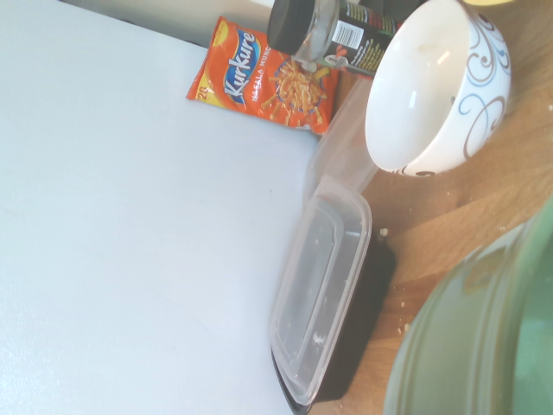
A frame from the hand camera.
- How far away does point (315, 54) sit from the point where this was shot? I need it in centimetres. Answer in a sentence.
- That's 50.9cm.
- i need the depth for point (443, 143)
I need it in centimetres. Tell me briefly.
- Estimated at 38.1cm.
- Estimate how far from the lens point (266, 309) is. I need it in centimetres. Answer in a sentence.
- The depth is 67.4cm.
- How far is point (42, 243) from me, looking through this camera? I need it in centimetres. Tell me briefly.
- Depth: 59.7cm.
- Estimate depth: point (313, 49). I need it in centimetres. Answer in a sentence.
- Point (313, 49) sits about 50.6cm away.
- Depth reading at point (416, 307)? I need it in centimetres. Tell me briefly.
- 46.4cm.
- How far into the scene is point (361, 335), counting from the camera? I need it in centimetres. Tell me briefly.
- 51.4cm from the camera.
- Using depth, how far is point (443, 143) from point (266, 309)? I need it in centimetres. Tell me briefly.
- About 36.9cm, straight-line.
